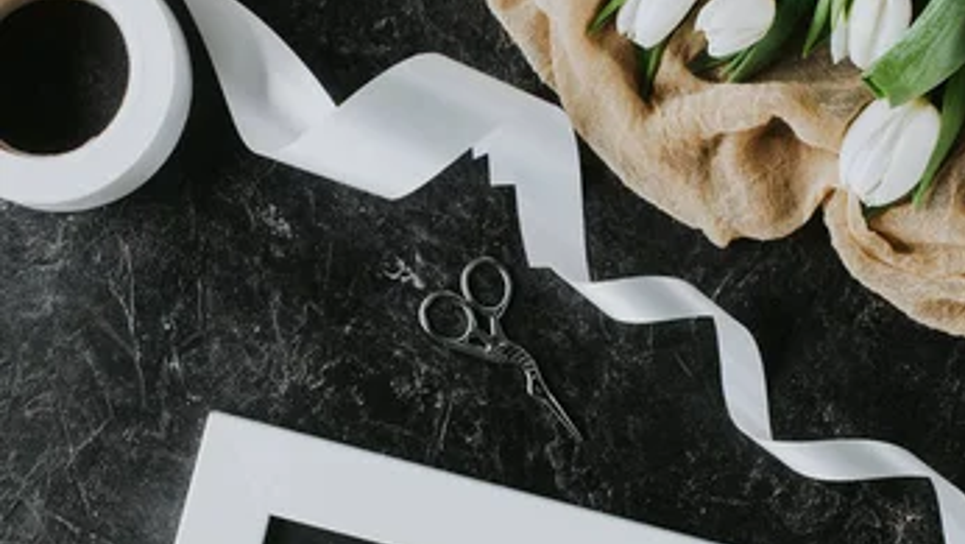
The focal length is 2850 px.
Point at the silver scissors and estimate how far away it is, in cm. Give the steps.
Pixel: (489, 330)
Opposite edges: (456, 291), (581, 439)
Apparent span = sqrt((581 - 456)^2 + (439 - 291)^2) = 194 px
True span ≈ 9.3 cm
Distance = focal length * true span / apparent span = 2850 * 9.3 / 194 = 136.6 cm
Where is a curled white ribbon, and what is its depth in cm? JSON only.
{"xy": [550, 238], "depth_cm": 135.0}
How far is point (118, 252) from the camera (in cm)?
137.4
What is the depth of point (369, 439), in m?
1.375
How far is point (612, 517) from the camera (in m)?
1.348
